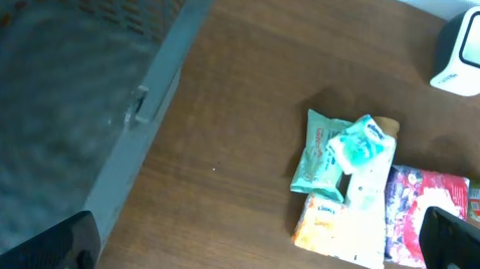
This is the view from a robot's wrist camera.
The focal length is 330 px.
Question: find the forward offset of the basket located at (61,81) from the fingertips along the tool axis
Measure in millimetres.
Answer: 335 millimetres

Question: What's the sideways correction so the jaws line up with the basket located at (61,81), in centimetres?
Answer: Left by 26.8 centimetres

